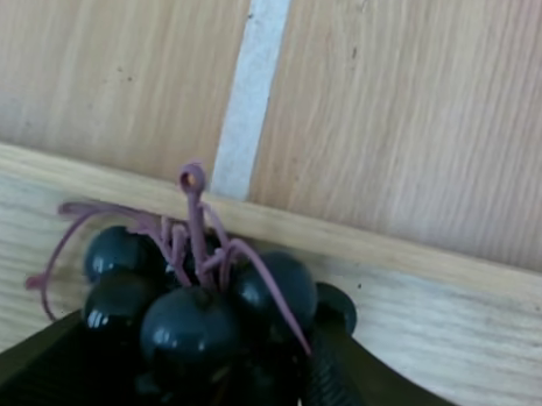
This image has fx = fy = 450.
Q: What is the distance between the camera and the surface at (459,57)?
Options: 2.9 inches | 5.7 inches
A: 5.7 inches
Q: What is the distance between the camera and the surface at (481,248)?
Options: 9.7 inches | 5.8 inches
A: 5.8 inches
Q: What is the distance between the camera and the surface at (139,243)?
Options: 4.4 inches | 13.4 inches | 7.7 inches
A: 4.4 inches
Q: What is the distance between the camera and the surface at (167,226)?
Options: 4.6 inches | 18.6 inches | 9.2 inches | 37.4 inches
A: 4.6 inches
